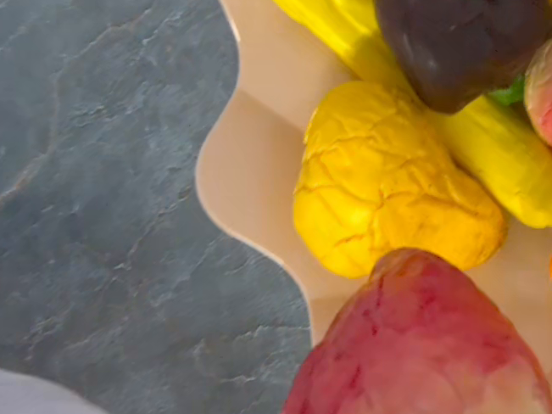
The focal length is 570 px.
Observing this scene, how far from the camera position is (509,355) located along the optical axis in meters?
0.083

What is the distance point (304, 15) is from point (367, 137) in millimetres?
57

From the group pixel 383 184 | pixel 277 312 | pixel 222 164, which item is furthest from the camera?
pixel 277 312

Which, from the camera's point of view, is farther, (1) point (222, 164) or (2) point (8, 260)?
(2) point (8, 260)

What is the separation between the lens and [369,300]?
0.096 meters

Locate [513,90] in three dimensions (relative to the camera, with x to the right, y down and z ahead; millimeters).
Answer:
(86, -40, 192)

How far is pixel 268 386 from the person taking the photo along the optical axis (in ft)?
1.037

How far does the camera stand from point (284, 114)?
0.249m

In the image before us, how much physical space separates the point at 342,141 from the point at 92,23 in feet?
0.806

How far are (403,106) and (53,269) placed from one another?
0.942ft

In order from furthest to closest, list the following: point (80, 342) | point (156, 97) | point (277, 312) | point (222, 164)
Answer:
point (80, 342) > point (156, 97) > point (277, 312) > point (222, 164)

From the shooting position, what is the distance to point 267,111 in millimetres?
247

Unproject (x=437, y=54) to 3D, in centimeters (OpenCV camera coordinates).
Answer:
(4.9, -4.3, 16.5)

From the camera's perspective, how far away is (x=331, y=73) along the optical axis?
0.815 ft

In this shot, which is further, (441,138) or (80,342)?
(80,342)

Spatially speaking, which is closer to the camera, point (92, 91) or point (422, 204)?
point (422, 204)

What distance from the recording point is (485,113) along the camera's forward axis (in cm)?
19.7

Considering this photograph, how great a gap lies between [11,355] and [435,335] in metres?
0.404

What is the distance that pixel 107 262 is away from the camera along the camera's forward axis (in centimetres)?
38.1

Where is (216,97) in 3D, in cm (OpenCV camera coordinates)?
(-2.9, -5.7, 32.4)

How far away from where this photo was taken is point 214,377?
337 millimetres

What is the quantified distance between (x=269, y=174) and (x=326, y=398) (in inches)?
6.35

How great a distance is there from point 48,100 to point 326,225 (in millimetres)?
272
